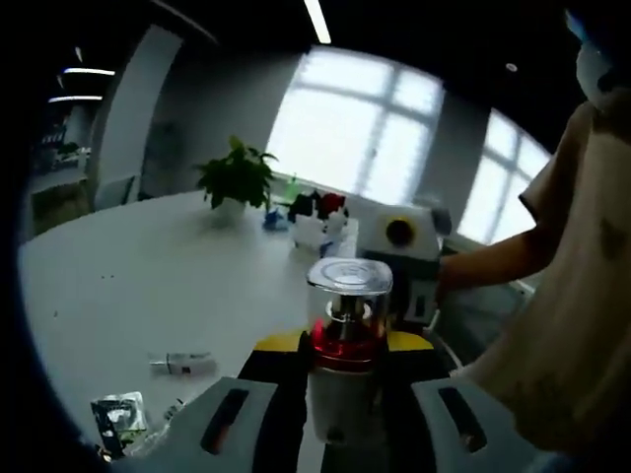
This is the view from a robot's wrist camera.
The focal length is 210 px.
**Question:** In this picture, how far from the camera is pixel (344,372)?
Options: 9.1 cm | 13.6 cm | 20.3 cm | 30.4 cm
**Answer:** 9.1 cm

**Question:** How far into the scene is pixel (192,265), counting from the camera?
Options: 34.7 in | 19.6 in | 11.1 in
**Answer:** 19.6 in

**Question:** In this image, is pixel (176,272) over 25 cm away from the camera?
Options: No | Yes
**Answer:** Yes

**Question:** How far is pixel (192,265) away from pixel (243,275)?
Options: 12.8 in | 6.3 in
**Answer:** 6.3 in

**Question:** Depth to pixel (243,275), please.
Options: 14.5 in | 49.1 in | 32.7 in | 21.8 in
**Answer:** 21.8 in

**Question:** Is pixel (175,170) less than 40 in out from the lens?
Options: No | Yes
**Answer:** No

